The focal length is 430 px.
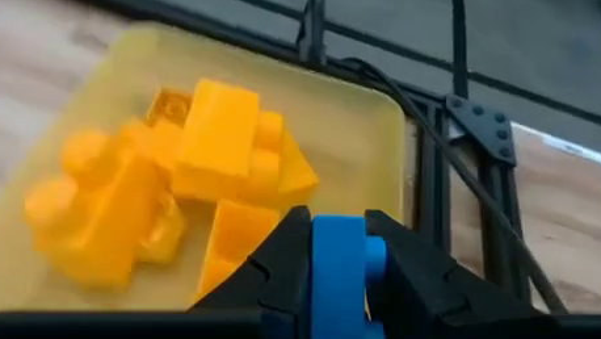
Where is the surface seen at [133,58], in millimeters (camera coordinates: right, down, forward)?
(-107, -71, 269)

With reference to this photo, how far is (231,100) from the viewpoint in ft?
0.820

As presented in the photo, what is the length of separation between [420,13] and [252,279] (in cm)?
240.1

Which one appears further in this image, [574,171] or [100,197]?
[574,171]

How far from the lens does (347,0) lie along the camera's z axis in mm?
2123

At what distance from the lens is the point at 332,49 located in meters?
1.851

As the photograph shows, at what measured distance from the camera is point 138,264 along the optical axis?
244 millimetres

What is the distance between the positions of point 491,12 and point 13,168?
104.60 inches

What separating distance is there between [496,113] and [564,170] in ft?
0.269

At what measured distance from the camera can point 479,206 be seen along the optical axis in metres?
0.337

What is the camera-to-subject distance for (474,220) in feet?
1.074

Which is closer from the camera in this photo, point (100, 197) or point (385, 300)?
point (385, 300)

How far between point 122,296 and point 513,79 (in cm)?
220.7

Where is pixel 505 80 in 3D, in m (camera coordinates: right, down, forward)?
(0.988, -0.426, 2.033)

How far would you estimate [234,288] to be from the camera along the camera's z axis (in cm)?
6.6

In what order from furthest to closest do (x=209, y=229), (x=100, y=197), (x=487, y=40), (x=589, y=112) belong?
1. (x=487, y=40)
2. (x=589, y=112)
3. (x=209, y=229)
4. (x=100, y=197)

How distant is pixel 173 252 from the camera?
9.50 inches

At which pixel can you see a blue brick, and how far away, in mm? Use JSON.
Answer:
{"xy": [337, 280], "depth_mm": 77}
